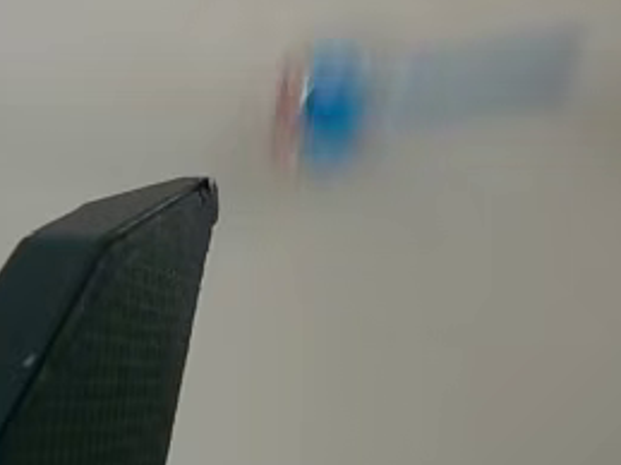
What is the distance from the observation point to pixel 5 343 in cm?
6.9

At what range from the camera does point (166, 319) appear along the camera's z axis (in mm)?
92

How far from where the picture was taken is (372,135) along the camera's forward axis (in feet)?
0.84

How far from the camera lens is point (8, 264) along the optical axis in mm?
78

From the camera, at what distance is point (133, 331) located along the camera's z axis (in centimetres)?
8.3

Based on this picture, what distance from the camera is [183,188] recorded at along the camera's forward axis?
9.9 centimetres
